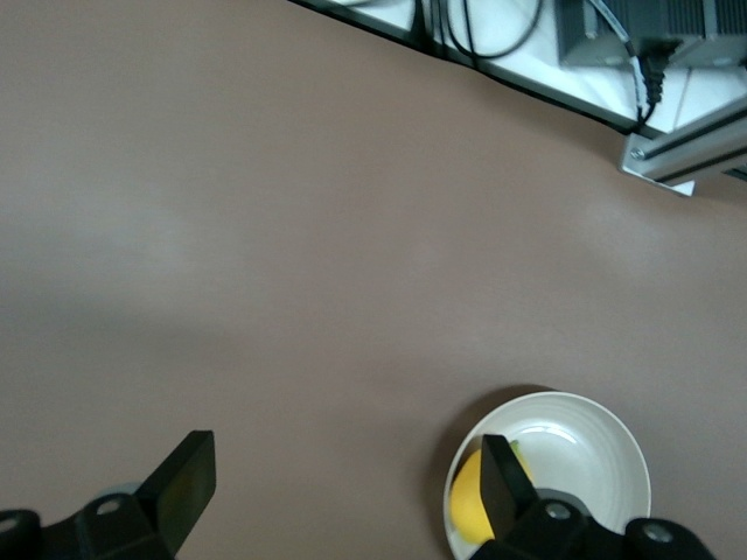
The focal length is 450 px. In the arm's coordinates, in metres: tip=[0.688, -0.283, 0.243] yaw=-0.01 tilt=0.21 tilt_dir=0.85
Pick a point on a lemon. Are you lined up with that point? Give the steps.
Lemon: at (467, 509)
Where the gripper would land: (329, 373)
Gap right in the image ≈ 0.111 m
Gap up in the image ≈ -0.111 m
Image right, in the arm's axes = (cos(yaw), sin(yaw)) = (cos(-0.01), sin(-0.01)) = (1.000, -0.010)
Image up, in the arm's axes = (-sin(yaw), cos(yaw)) = (0.010, 1.000)
Move = gap right * image right + gap up * image up = 0.111 * (1.000, -0.010) + (-0.111) * (0.010, 1.000) = (0.110, -0.112) m
New position = tip + move = (0.688, -0.283) + (0.110, -0.112) = (0.798, -0.395) m
Length of the move = sqrt(0.110^2 + (-0.112)^2) = 0.157 m
Lined up (within 0.02 m)? 0.157 >= 0.02, so no
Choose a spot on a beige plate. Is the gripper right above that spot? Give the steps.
Beige plate: at (607, 435)
Where the gripper would land: (329, 373)
Gap right in the image ≈ 0.258 m
Gap up in the image ≈ -0.066 m
Image right, in the arm's axes = (cos(yaw), sin(yaw)) = (cos(-0.01), sin(-0.01)) = (1.000, -0.010)
Image up, in the arm's axes = (-sin(yaw), cos(yaw)) = (0.010, 1.000)
Move = gap right * image right + gap up * image up = 0.258 * (1.000, -0.010) + (-0.066) * (0.010, 1.000) = (0.257, -0.069) m
New position = tip + move = (0.688, -0.283) + (0.257, -0.069) = (0.945, -0.352) m
Length of the move = sqrt(0.257^2 + (-0.069)^2) = 0.266 m
Lined up (within 0.02 m)? 0.266 >= 0.02, so no
